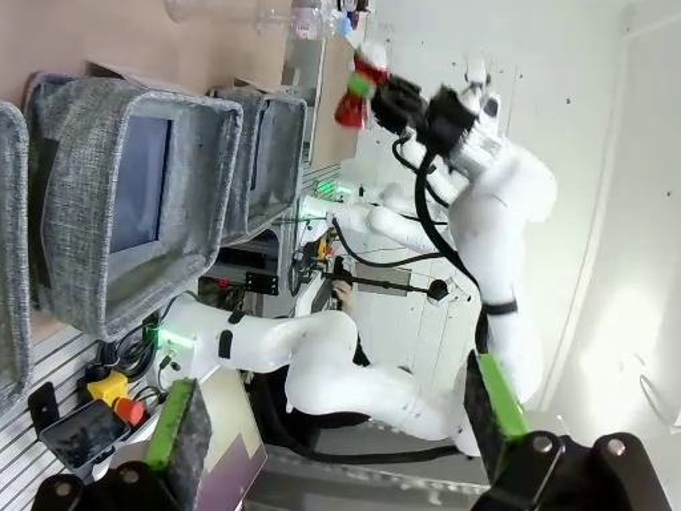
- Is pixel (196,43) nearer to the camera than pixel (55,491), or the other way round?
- Pixel (55,491).
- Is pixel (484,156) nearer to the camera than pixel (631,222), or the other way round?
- Pixel (484,156).
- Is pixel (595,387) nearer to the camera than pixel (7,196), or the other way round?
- Pixel (7,196).
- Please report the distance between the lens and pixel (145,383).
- 87.6 cm.
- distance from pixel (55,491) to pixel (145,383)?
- 87.9 cm.
